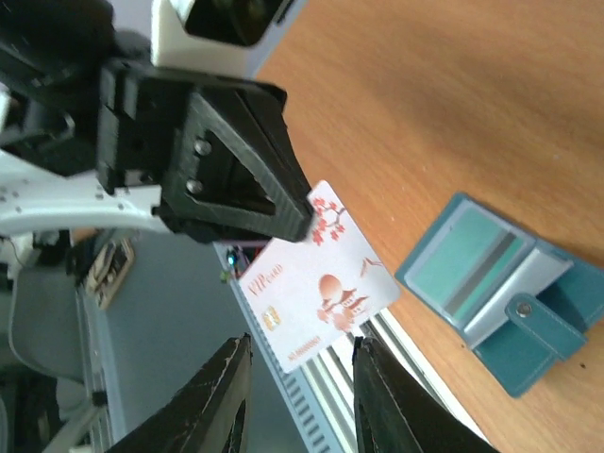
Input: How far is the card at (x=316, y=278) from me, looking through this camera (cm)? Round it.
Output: 15 centimeters.
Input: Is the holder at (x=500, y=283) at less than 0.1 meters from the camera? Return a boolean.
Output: False
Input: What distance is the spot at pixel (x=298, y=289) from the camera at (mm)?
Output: 162 millimeters.
